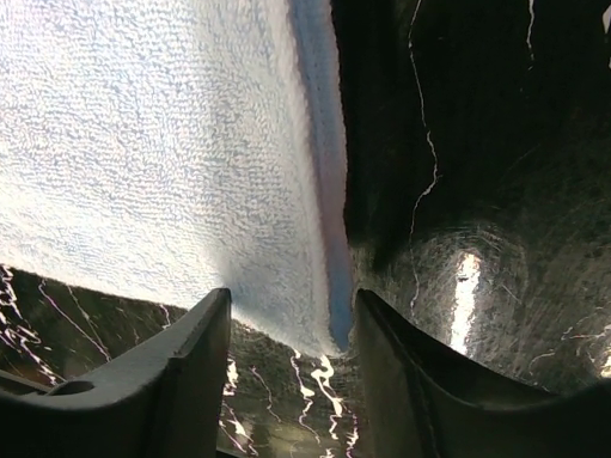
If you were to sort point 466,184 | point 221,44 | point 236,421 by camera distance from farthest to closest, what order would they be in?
point 236,421, point 466,184, point 221,44

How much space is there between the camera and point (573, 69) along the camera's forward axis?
96mm

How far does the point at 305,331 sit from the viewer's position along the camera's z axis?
141mm

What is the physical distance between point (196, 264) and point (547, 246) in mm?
99

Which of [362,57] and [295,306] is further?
[295,306]

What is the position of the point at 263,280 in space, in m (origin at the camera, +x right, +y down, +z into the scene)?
(-0.012, 0.015, 0.135)

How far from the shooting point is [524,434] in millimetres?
46

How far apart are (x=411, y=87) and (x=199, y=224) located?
0.067 m

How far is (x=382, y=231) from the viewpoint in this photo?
14.0cm

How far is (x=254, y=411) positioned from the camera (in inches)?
9.87

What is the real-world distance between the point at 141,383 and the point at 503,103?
0.093 m

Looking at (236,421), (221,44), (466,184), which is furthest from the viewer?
(236,421)

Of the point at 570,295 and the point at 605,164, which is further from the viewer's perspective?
the point at 570,295

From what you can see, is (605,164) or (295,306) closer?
(605,164)

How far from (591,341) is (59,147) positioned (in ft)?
0.545

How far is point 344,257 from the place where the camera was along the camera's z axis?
0.122m

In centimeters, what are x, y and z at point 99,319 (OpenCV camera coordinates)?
(-11.0, 4.9, 24.7)

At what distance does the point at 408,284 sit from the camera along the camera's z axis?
15.0 centimetres

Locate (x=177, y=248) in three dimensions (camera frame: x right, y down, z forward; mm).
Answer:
(-39, 6, 141)

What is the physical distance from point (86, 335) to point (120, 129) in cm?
18.5

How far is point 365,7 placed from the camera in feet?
0.337

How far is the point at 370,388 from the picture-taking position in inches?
4.88

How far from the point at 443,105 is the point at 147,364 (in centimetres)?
8.5
